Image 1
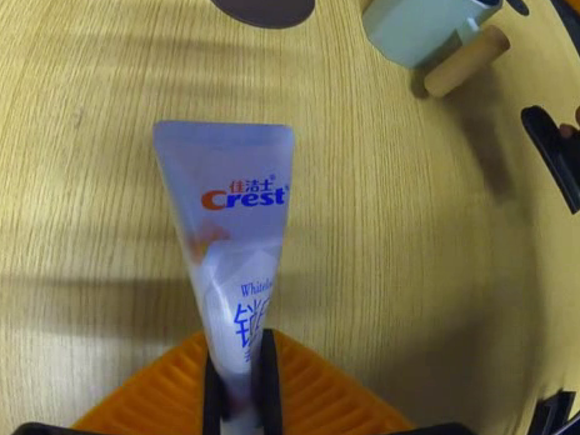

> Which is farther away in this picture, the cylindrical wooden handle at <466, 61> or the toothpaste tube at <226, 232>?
the cylindrical wooden handle
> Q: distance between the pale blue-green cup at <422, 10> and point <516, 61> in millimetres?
224 mm
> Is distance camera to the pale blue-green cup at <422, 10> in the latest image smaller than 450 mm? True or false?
true
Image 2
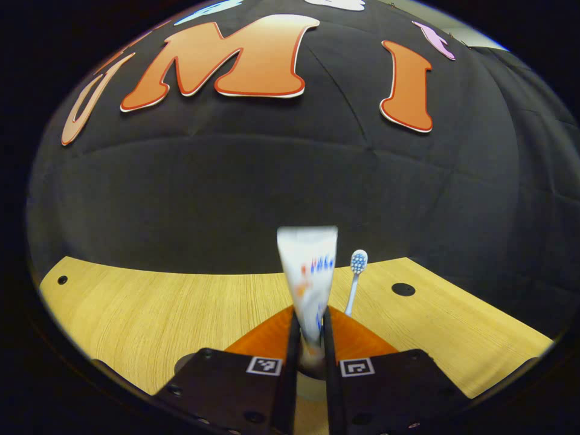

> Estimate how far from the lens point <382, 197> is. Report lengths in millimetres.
406 mm
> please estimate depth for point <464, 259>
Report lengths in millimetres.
525 mm
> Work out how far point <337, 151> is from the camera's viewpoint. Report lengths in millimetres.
348 mm
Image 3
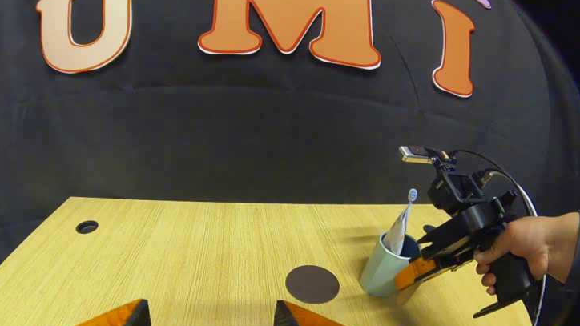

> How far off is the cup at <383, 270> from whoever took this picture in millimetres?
395 mm
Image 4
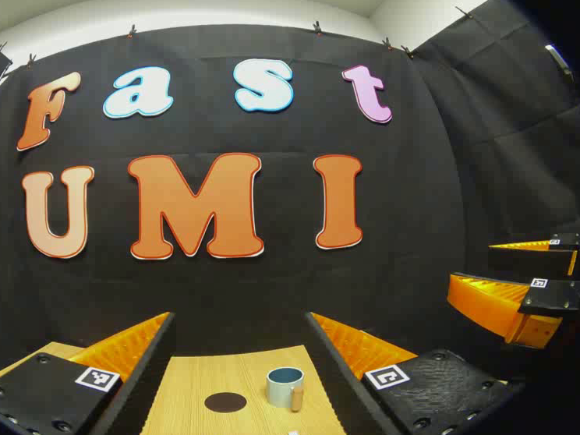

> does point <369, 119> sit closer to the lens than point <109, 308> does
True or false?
false
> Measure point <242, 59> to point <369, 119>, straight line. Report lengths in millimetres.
533 mm
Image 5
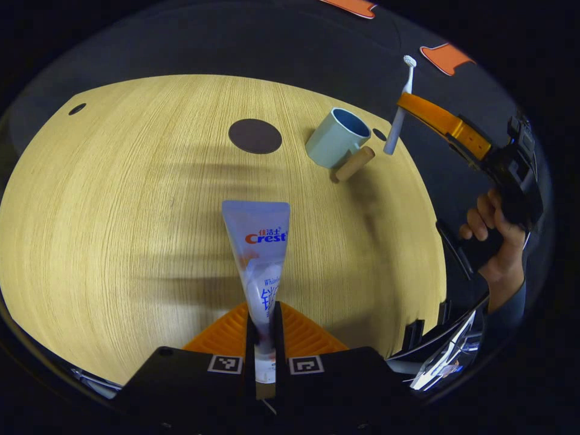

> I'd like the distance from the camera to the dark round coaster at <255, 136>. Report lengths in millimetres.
312 mm
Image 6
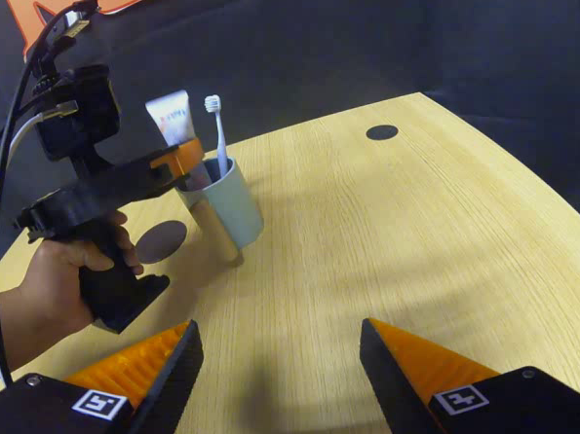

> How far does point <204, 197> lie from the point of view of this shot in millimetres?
310 mm
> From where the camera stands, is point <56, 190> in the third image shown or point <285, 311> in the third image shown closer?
point <285, 311> in the third image shown
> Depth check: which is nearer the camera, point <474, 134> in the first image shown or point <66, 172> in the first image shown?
point <66, 172> in the first image shown
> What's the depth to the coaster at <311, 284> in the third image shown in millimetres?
423 mm
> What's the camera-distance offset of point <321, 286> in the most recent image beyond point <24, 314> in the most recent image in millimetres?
132 mm
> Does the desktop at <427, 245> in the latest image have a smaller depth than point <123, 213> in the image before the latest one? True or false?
false
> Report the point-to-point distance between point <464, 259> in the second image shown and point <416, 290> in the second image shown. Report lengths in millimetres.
436 mm
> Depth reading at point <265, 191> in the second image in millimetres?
359 mm
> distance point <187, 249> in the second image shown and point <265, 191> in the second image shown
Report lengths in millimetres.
226 mm
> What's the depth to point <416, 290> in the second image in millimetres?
356 mm
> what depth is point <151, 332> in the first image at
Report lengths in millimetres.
216 mm
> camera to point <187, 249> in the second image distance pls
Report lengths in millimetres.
381 mm
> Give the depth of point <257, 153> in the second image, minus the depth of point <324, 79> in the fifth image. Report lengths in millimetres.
-139 mm
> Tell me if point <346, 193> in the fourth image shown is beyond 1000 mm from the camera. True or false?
false
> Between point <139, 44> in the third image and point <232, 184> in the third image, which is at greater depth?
point <232, 184> in the third image
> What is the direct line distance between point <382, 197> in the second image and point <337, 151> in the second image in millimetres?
162 mm
